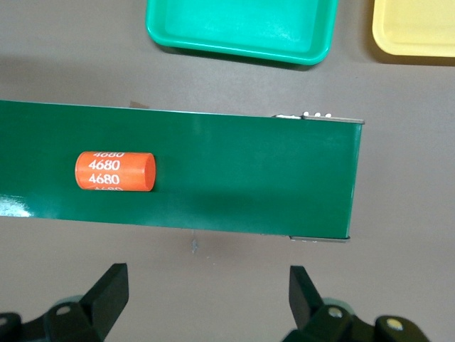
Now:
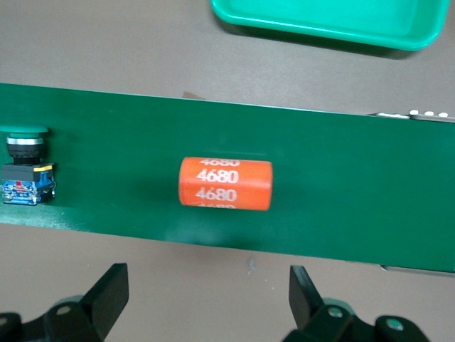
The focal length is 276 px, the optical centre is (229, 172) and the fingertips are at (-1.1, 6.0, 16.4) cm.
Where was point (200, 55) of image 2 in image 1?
[143, 70]
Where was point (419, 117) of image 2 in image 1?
[308, 117]
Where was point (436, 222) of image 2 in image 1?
[326, 199]
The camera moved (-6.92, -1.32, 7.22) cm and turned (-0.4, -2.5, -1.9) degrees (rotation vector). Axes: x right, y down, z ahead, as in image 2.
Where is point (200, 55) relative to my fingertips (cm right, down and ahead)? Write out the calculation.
Match in image 1: (143, 70)
Lens distortion: small
Without the rotation = (143, 70) rotated by (0.4, 2.5, 1.9) degrees = (159, 66)
Parallax in x = 159 - 200 = -41 px
Pixels from centre = 159 - 229 = -70 px
Depth = (focal length * move right - pixels from centre * move ahead) / parallax = (276 * (-6.92) - (-70) * 7.22) / (-41) = (-1909.92 - (-505.4)) / (-41) = -1404.52 / (-41) = 34.3 cm
Right of the camera = (x - centre x) * depth / focal length = (200 - 229) * 34.3 / 276 = -3.6 cm
Down from the camera = (y - centre y) * depth / focal length = (55 - 172) * 34.3 / 276 = -14.5 cm
Offset = (right, down, depth) - fingertips = (-3.6, -14.5, 34.3) - (-1.1, 6.0, 16.4) = (-2.5, -20.5, 17.9) cm
Would closing now pinch that exact spot? no
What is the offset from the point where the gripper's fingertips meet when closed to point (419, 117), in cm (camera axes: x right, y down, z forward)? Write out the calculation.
Match in image 1: (308, 117)
Lens distortion: small
Without the rotation = (308, 117) rotated by (0.4, 2.5, 1.9) degrees = (323, 117)
Parallax in x = 323 - 419 = -96 px
Pixels from centre = 323 - 229 = 94 px
Depth = (focal length * move right - pixels from centre * move ahead) / parallax = (276 * (-6.92) - 94 * 7.22) / (-96) = (-1909.92 - 678.68) / (-96) = -2588.6 / (-96) = 27.0 cm
Right of the camera ≈ 18.9 cm
Down from the camera ≈ -5.4 cm
Offset = (right, down, depth) - fingertips = (18.9, -5.4, 27.0) - (-1.1, 6.0, 16.4) = (20.0, -11.4, 10.6) cm
Would closing now pinch that exact spot? no
